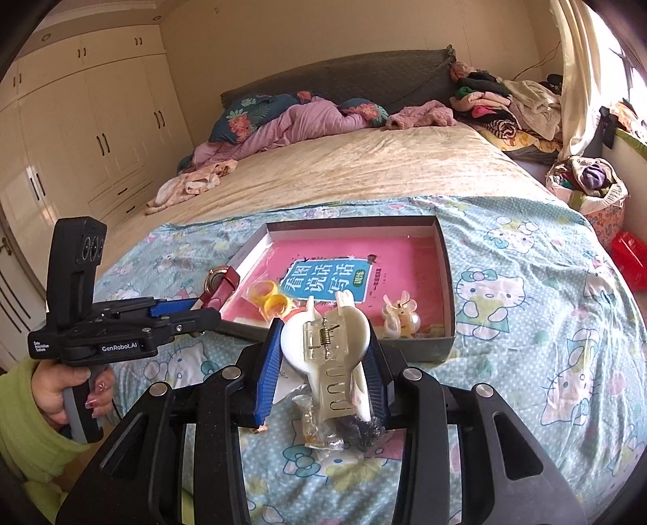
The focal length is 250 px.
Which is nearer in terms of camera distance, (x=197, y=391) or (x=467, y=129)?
(x=197, y=391)

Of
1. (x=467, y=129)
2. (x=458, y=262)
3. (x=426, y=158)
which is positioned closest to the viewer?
(x=458, y=262)

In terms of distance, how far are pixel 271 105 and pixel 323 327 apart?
1690 millimetres

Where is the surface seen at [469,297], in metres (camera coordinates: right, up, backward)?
(0.174, -0.038, -0.253)

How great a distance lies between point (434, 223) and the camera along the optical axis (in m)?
0.348

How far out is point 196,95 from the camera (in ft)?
6.748

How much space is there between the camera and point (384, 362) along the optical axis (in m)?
0.087

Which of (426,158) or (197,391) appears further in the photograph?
(426,158)

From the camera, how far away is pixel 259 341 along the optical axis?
0.877ft

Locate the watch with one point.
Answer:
(220, 282)

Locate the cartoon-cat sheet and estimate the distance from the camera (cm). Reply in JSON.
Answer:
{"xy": [525, 291], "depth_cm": 22.9}

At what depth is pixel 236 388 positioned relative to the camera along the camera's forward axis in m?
0.073

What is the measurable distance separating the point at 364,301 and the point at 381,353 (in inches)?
7.99

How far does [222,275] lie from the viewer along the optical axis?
0.223 metres

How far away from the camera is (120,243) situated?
2.596ft

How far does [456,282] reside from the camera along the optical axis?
27.6 cm

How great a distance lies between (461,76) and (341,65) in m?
0.964

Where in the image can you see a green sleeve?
(28,422)

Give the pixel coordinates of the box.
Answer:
(442, 258)

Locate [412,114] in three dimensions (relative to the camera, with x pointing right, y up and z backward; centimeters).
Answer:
(54.4, 90.4, -121.4)

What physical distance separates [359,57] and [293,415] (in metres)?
2.311
